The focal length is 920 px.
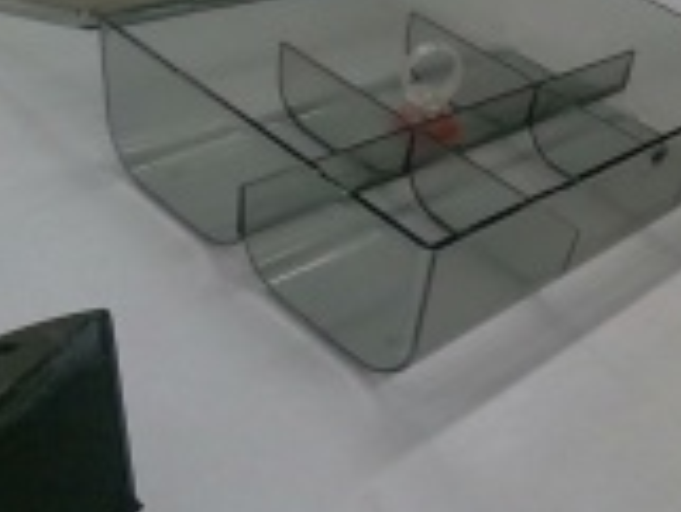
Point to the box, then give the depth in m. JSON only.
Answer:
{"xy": [348, 272], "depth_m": 0.213}

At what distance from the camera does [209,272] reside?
24.8 centimetres

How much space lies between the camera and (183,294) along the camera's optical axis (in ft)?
0.789

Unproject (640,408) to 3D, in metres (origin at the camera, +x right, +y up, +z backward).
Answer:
(0.076, -0.038, -0.222)

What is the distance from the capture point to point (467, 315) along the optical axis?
21.9 cm

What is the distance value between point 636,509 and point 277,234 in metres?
0.107

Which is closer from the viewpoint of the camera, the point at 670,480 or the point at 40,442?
the point at 40,442

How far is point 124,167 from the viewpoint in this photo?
282mm

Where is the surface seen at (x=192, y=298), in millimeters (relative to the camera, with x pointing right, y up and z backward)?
(-36, -11, -239)

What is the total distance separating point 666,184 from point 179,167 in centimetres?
13.7

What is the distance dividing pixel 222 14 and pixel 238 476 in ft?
0.479

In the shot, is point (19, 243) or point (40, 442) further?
point (19, 243)

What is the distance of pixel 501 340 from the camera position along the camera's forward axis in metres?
0.238

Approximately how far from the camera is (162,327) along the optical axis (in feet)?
0.752

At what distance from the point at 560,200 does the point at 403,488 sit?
78 mm

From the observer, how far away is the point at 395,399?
21.7 centimetres

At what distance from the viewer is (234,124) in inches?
8.85

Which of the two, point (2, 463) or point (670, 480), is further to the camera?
point (670, 480)
